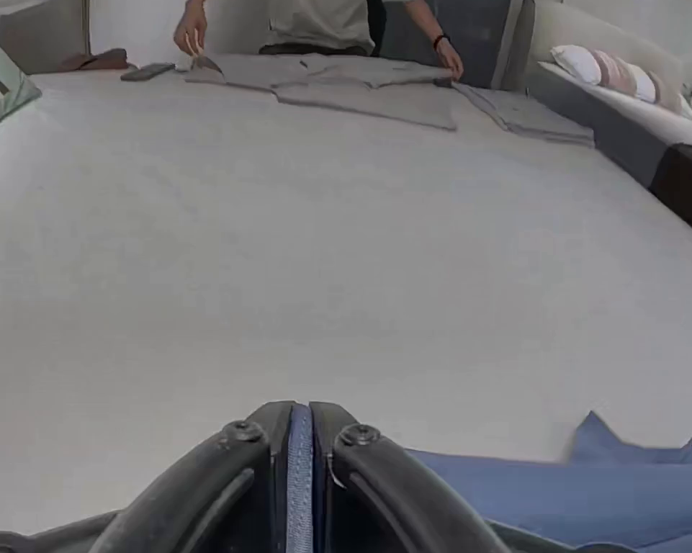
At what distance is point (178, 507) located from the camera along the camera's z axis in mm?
64

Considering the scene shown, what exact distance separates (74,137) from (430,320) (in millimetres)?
638

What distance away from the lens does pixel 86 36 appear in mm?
1752

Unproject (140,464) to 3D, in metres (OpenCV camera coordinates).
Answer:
(-0.136, 0.131, 0.238)

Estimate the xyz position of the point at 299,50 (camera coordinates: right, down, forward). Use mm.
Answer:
(-143, -739, 1200)

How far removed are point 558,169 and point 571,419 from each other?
1.967ft

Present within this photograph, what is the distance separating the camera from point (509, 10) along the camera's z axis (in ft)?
7.560

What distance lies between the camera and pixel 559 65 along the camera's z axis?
227.2 cm

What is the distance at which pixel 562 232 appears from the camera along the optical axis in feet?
1.812

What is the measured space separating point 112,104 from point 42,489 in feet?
2.483

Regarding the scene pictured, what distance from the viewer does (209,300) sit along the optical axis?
0.361 m

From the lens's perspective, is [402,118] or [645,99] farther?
[645,99]

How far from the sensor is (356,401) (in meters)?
0.308

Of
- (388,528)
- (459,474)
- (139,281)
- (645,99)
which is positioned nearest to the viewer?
(388,528)

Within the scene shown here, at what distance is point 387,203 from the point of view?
1.754ft

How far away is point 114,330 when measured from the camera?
0.315 metres

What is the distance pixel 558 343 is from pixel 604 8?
3339mm

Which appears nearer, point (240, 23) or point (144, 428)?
point (144, 428)

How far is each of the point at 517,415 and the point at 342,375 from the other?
0.496 ft

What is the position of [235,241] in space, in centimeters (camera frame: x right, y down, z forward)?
(-11.9, -3.7, 43.0)

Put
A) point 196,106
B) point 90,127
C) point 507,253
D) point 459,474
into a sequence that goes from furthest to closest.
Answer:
point 196,106, point 90,127, point 507,253, point 459,474

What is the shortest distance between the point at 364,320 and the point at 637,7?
3.735 m

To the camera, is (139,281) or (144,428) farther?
(139,281)
